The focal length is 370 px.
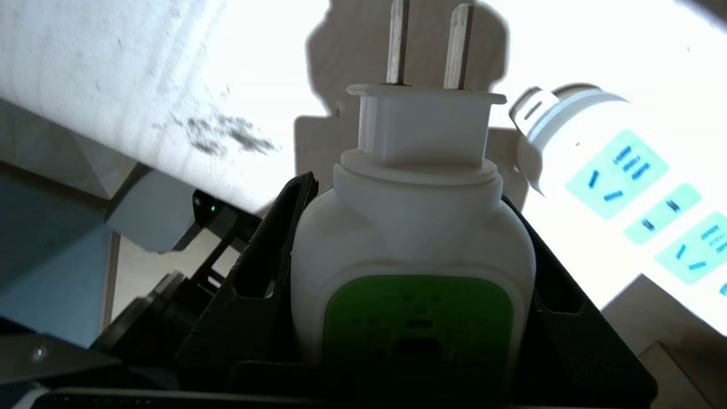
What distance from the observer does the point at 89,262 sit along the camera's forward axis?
110.4cm

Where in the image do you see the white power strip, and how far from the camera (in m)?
(619, 182), 0.162 m

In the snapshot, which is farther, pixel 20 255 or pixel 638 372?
pixel 20 255

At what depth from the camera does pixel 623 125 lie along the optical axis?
155 millimetres

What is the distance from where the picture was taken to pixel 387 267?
0.07m

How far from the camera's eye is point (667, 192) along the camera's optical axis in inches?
6.39

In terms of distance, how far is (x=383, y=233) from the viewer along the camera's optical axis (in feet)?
0.24

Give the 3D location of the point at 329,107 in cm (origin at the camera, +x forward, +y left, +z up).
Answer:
(19.9, 1.9, 5.3)

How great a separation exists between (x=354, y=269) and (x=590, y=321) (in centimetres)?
5.4

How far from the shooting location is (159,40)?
0.630ft

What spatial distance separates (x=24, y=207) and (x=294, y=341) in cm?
121.7

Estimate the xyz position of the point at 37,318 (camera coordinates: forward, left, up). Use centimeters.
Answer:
(97.0, 86.7, -29.9)

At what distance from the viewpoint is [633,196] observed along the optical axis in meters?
0.16

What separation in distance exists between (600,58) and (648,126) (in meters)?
0.04

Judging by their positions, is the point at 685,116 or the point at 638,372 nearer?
the point at 638,372

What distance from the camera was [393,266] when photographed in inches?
2.81

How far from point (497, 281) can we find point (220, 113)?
18.5cm

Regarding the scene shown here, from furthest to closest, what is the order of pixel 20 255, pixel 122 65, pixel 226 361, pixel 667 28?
pixel 20 255 → pixel 122 65 → pixel 667 28 → pixel 226 361
